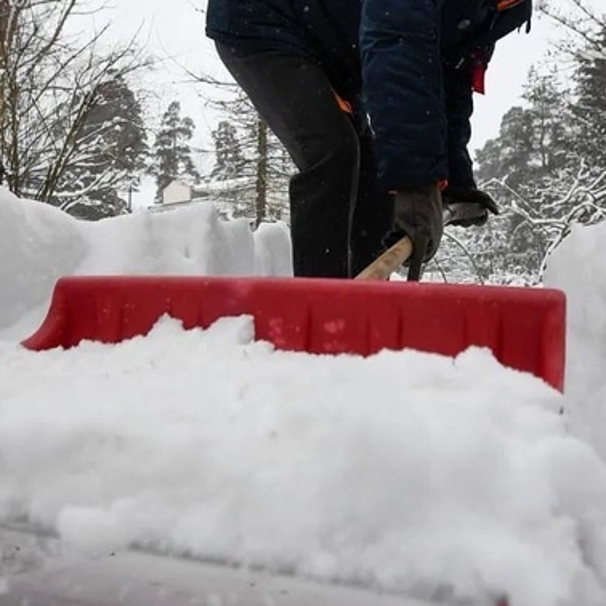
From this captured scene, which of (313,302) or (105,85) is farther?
(105,85)

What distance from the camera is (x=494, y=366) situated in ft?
3.20

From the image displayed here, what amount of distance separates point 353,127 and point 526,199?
12.5 m

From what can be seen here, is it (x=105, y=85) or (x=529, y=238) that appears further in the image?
(x=529, y=238)

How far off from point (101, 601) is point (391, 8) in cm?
135

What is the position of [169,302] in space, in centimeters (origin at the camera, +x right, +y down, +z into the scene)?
(-27, 0, 139)

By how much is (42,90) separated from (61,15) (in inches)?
26.5

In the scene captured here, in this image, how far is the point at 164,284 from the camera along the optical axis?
1.40m

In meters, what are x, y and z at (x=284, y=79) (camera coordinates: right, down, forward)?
(-0.06, -0.68, 2.01)

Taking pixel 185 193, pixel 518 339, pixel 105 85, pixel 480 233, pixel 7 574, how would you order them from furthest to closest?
pixel 185 193, pixel 480 233, pixel 105 85, pixel 518 339, pixel 7 574

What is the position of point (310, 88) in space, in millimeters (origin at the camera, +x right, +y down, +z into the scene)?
(22, -643, 1999)

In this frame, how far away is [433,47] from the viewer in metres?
1.57

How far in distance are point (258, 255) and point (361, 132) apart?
208 cm

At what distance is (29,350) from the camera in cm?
138

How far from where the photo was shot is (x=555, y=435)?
72cm

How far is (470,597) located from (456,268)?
55.7 ft

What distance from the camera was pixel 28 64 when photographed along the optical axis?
5652 millimetres

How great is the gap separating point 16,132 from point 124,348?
471 cm

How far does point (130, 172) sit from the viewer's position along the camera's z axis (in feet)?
22.4

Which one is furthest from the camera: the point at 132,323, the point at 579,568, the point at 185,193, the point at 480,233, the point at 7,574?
the point at 185,193

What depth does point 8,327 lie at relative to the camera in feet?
6.93

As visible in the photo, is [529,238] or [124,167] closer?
[124,167]

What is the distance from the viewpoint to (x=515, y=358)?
3.60 ft
